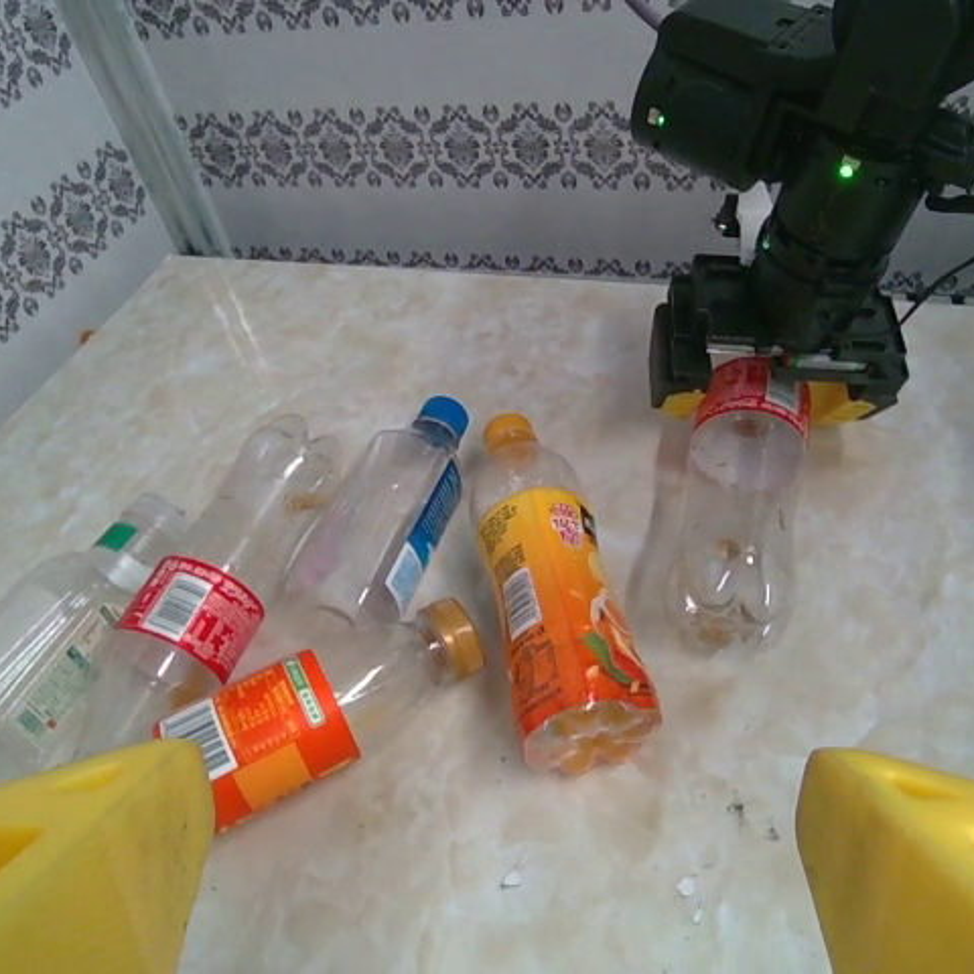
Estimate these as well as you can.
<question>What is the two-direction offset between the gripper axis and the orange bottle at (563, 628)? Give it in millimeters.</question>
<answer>To center the orange bottle at (563, 628) on the tool axis, the gripper moves 26 millimeters right and 133 millimeters down.</answer>
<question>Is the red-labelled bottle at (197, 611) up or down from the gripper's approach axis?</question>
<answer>For pointing at the red-labelled bottle at (197, 611), the required vertical shift in the tool frame is down.</answer>
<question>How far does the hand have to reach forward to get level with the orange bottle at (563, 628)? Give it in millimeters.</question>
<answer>Approx. 217 millimeters.</answer>
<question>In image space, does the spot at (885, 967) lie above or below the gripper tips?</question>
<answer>In the 2D image, the spot at (885, 967) is below the gripper tips.</answer>
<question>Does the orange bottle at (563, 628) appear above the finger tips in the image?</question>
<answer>Yes.</answer>
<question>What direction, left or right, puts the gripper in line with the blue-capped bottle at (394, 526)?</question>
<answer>Left, no doubt.</answer>
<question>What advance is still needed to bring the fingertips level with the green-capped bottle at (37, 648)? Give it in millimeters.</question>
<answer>249 millimeters from the fingertips.</answer>
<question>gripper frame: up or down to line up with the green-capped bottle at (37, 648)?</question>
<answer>In the tool frame, pointing straight at the green-capped bottle at (37, 648) requires the gripper to move down.</answer>
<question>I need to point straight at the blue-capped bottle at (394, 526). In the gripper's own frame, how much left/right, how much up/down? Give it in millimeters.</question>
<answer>In the gripper's own frame, pointing the fingers straight at the blue-capped bottle at (394, 526) calls for a shift of 58 millimeters left and 131 millimeters down.</answer>
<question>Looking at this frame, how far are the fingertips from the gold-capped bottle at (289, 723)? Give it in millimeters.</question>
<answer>The fingertips are 273 millimeters from the gold-capped bottle at (289, 723).</answer>
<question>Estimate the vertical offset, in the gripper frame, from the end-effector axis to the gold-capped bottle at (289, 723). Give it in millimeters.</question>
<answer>The TCP, moving up or down in the gripper's frame to center on the gold-capped bottle at (289, 723), needs to go 167 millimeters down.</answer>
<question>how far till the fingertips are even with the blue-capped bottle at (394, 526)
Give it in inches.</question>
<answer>Close to 12.1 inches.</answer>
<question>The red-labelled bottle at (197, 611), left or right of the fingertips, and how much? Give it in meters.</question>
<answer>It comes to 0.150 meters left.</answer>
